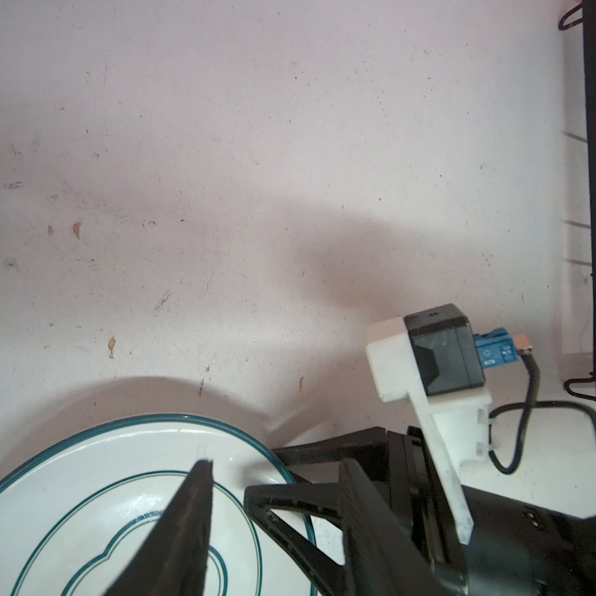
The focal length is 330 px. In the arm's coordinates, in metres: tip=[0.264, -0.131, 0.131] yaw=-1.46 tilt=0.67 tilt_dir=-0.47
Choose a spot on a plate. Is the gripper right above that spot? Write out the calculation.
Plate: at (52, 535)
Where the gripper would land: (197, 397)
Offset right in the picture: about -0.073 m
Offset up in the picture: about -0.059 m
Picture right, in the arm's axes = (cos(yaw), sin(yaw)) = (cos(-1.46), sin(-1.46)) = (0.111, -0.994)
Picture up, in the arm's axes = (-sin(yaw), cos(yaw)) = (0.994, 0.111)
Move = offset right * picture right + offset up * picture up = -0.073 * (0.111, -0.994) + (-0.059) * (0.994, 0.111) = (-0.067, 0.066) m
Goal = tip + move = (0.264, -0.131) + (-0.067, 0.066) = (0.197, -0.065) m
Distance to move = sqrt((-0.067)^2 + 0.066^2) = 0.094 m
Lined up (within 0.02 m)? 0.094 >= 0.02, so no
